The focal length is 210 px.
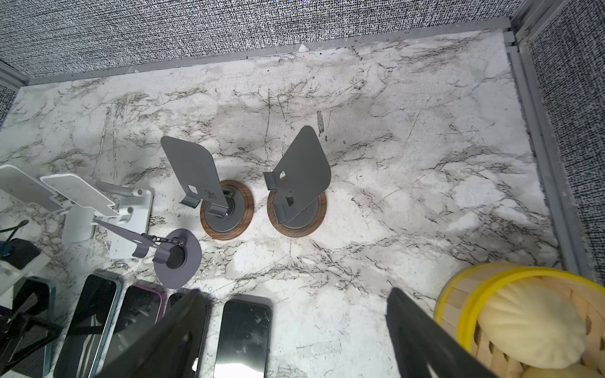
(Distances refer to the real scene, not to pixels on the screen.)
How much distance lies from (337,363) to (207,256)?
233 millimetres

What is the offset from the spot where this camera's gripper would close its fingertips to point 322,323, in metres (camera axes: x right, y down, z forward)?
(0.036, 0.125, 0.189)

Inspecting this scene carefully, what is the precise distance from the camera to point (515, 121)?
1.007ft

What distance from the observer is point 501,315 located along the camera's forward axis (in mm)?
204

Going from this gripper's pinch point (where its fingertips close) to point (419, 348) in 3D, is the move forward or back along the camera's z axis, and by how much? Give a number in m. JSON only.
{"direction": "back", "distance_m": 0.022}

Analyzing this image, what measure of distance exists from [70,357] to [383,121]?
607 millimetres

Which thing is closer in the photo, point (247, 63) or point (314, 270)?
point (314, 270)

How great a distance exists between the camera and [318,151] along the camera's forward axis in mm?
206

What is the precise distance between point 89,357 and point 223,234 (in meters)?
0.269

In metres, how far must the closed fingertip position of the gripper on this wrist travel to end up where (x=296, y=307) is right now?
0.229

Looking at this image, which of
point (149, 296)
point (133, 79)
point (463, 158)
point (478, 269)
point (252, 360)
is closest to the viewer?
point (478, 269)

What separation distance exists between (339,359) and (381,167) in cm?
25.2

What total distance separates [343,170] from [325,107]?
0.376ft

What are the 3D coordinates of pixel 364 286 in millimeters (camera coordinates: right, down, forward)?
(95, 131, 287)

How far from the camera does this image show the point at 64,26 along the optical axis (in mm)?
460

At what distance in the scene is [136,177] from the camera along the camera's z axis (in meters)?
0.415

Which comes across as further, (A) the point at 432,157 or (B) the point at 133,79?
(B) the point at 133,79

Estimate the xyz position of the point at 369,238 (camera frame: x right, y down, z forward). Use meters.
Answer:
(0.107, 0.073, 0.302)

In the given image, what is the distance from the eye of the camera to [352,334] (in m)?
0.274

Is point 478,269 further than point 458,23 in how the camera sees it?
No

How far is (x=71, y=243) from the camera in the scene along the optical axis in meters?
0.400

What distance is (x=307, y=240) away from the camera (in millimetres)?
318

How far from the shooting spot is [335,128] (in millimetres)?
360

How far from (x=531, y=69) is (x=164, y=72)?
69.3 cm

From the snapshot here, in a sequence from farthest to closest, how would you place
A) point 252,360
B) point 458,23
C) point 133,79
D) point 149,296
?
point 133,79 → point 458,23 → point 149,296 → point 252,360

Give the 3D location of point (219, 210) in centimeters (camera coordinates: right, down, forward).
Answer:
(-10.3, 3.4, 28.8)

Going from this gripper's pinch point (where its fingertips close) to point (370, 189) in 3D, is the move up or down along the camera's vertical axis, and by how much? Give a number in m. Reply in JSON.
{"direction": "up", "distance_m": 0.042}
